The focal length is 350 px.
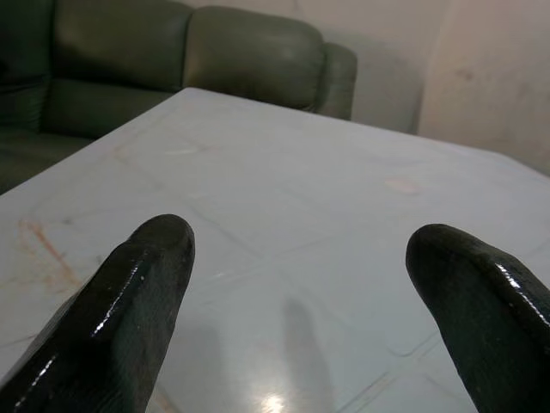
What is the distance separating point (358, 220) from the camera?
0.355 m

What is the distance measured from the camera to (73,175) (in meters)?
0.314

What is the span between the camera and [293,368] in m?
0.179

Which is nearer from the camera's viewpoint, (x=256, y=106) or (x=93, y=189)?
(x=93, y=189)

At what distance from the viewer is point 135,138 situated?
0.432 m

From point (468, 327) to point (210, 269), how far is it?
0.602 feet

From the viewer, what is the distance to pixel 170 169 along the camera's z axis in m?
0.370

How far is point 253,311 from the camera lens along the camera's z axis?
0.685 ft

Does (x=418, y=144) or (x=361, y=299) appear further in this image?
(x=418, y=144)

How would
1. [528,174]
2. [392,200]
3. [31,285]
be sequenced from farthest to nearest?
[528,174] > [392,200] > [31,285]

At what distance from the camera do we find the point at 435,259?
0.088 metres

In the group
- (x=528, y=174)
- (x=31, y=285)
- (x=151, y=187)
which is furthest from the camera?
(x=528, y=174)

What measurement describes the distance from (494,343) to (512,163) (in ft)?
2.698

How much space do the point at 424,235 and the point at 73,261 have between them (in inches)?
8.15

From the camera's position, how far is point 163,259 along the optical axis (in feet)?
0.250

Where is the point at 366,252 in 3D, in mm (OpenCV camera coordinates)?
(74, 43, 301)

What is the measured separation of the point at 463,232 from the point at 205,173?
0.324 meters

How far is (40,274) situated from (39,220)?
62mm

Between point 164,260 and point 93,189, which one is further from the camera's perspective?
point 93,189

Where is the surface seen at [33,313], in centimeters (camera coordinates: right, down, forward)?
(-12.5, 5.6, 17.3)

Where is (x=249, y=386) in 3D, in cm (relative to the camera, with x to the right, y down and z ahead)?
(-1.5, 8.8, 16.4)

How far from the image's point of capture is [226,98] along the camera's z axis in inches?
29.65

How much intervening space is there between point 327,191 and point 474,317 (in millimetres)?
340
